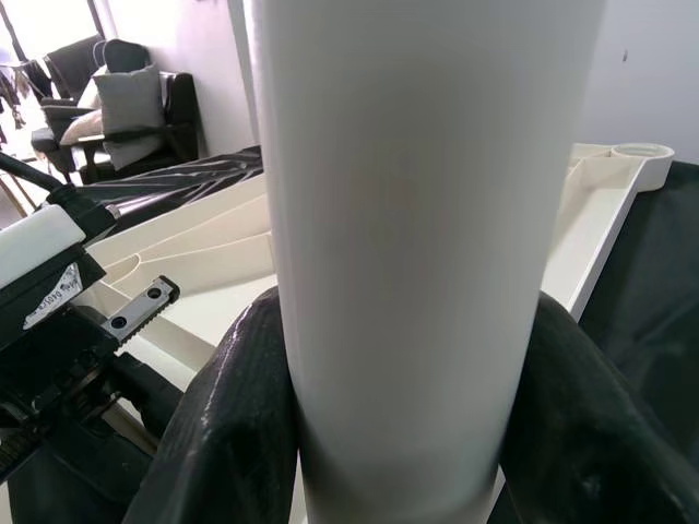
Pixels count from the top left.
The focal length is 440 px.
* **the point at [73, 467] to the point at [66, 193] straight line (centimetres):** 9.5
* **the point at [35, 427]/the point at [470, 501] closer to camera:** point at [470, 501]
* **camera-to-point at [330, 371] distance (centimetres):** 5.8
* **sensor-to-point at [395, 307] distance (centimetres):** 5.3
